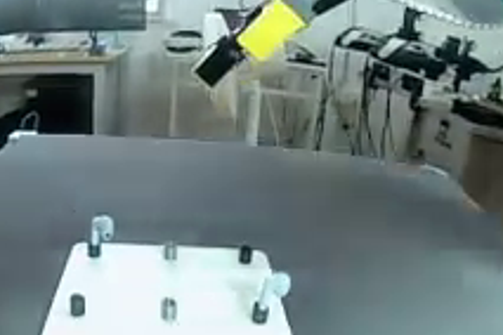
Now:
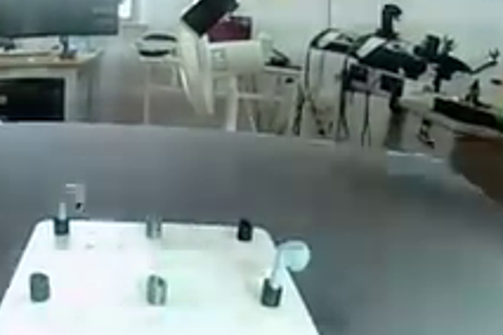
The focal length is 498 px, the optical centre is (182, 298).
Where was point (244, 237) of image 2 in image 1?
[245, 260]
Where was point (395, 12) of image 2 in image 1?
[416, 14]
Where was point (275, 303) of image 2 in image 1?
[262, 320]
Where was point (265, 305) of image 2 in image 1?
[255, 322]
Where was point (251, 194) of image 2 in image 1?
[265, 211]
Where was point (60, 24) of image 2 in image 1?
[88, 20]
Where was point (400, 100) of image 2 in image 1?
[420, 100]
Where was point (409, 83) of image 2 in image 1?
[429, 84]
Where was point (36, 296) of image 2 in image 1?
[75, 312]
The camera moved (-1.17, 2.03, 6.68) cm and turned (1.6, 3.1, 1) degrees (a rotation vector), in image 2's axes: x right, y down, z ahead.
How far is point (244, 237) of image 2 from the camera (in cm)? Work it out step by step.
Same point in image 1: (245, 260)
Lens distortion: small
Corrected for the turn = (245, 260) rotated by (-1.6, -3.1, -1) degrees = (217, 273)
Shift in y = 273 - 237 = 36 px
Pixels from centre = 273 - 298 = -25 px
Depth = (focal length × move down - pixels from centre × move ahead) / shift = (498 × 2.03 - (-25) × 6.68) / 36 = (1010.94 - (-167)) / 36 = 1177.94 / 36 = 32.7 cm
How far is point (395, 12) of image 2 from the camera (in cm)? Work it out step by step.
Same point in image 1: (416, 14)
Lens distortion: too large to triangulate
Estimated depth ≈ 158.7 cm
